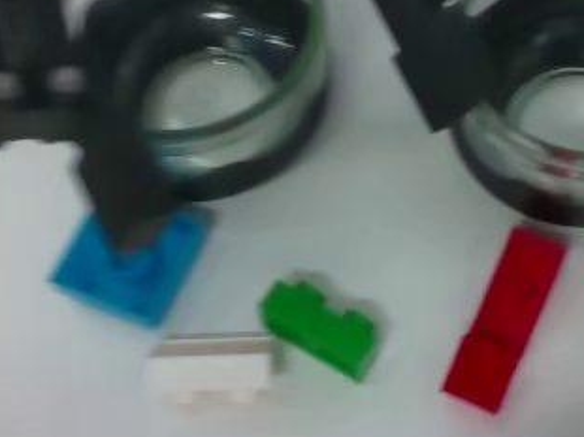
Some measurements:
* **point (x=492, y=356) z distance from camera:** 28.9 centimetres.
* **point (x=443, y=349) z distance from camera:** 30.1 centimetres.
* **point (x=179, y=2) z distance from camera:** 33.5 centimetres.
* **point (x=389, y=215) z distance from camera:** 31.9 centimetres.
